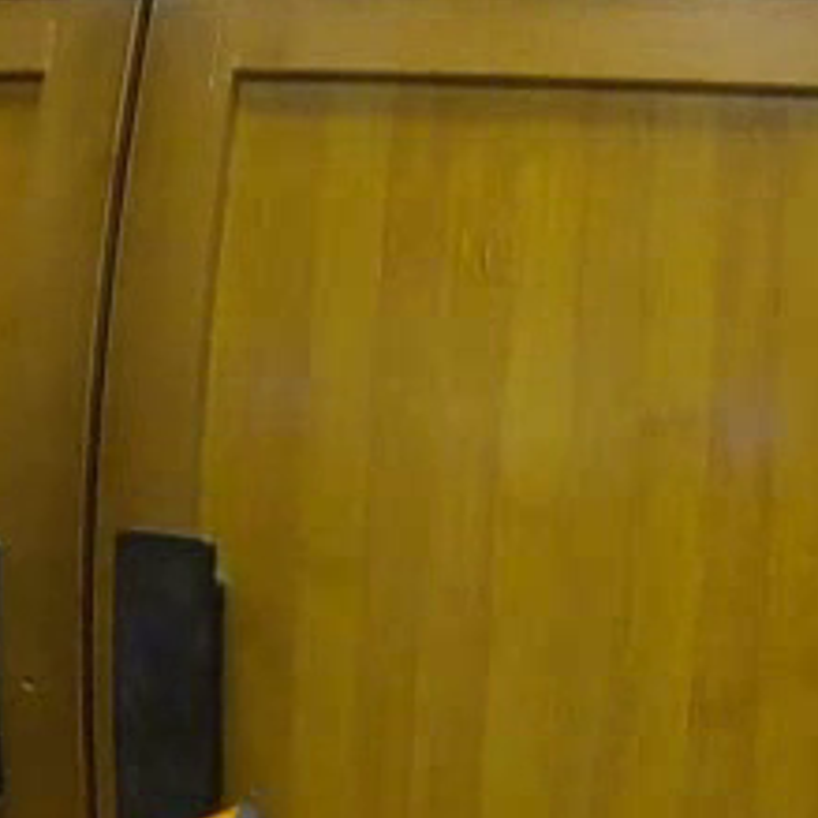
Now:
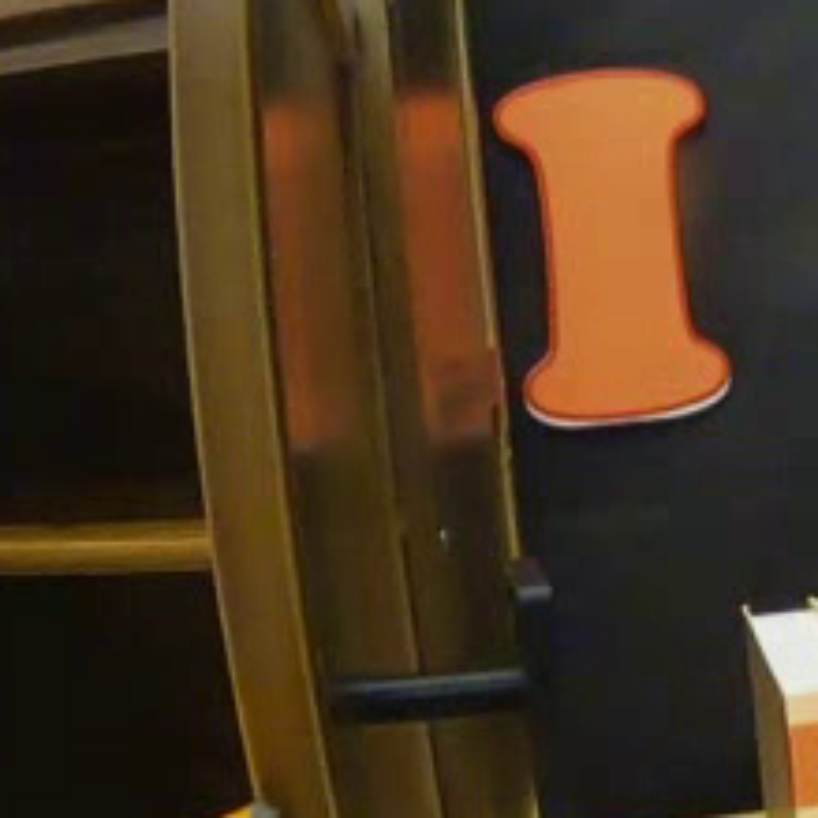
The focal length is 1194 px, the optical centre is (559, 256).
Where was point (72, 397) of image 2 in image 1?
hidden
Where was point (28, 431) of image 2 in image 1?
hidden
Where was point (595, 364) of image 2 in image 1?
out of view
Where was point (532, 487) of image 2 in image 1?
out of view
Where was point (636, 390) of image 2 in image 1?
out of view
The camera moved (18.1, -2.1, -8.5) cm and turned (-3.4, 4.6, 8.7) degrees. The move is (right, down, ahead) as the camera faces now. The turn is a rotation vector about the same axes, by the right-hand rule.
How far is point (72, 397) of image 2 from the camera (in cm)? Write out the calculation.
In image 1: hidden, so can't triangulate
Depth by eye: about 83.5 cm
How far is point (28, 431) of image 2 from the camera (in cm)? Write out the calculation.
In image 1: hidden, so can't triangulate
Depth by eye: about 83.3 cm
